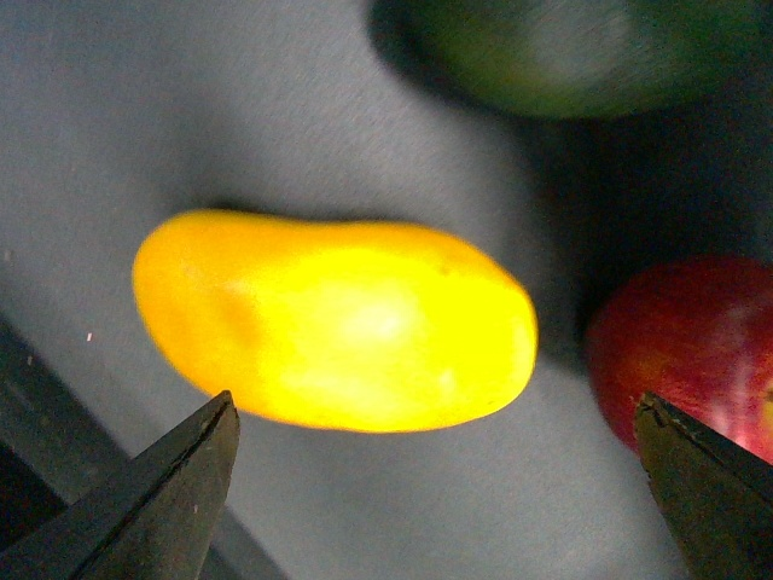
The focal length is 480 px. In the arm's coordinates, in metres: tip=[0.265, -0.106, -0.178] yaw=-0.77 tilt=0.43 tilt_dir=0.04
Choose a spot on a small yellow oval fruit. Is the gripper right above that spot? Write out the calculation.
Small yellow oval fruit: at (377, 326)
Going straight down, the gripper lands at: (387, 361)
Gap right in the image ≈ -0.002 m
Gap up in the image ≈ 0.009 m
Image right, in the arm's axes = (cos(yaw), sin(yaw)) = (cos(-0.77), sin(-0.77)) = (0.718, -0.696)
Image up, in the arm's axes = (-sin(yaw), cos(yaw)) = (0.696, 0.718)
Move = gap right × image right + gap up × image up = -0.002 × (0.718, -0.696) + 0.009 × (0.696, 0.718) = (0.005, 0.008) m
Goal = tip + move = (0.265, -0.106) + (0.005, 0.008) = (0.270, -0.098) m
Distance to move = √(0.005² + 0.008²) = 0.009 m
Lined up (within 0.02 m)? 0.009 < 0.02, so yes
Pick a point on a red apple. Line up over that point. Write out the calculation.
Red apple: at (683, 335)
Going straight down, the gripper lands at: (387, 361)
Gap right in the image ≈ 0.088 m
Gap up in the image ≈ 0.004 m
Image right, in the arm's axes = (cos(yaw), sin(yaw)) = (cos(-0.77), sin(-0.77)) = (0.718, -0.696)
Image up, in the arm's axes = (-sin(yaw), cos(yaw)) = (0.696, 0.718)
Move = gap right × image right + gap up × image up = 0.088 × (0.718, -0.696) + 0.004 × (0.696, 0.718) = (0.066, -0.058) m
Goal = tip + move = (0.265, -0.106) + (0.066, -0.058) = (0.331, -0.164) m
Distance to move = √(0.066² + (-0.058)²) = 0.088 m
Lined up before moving (within 0.02 m)? 0.088 ≥ 0.02, so no
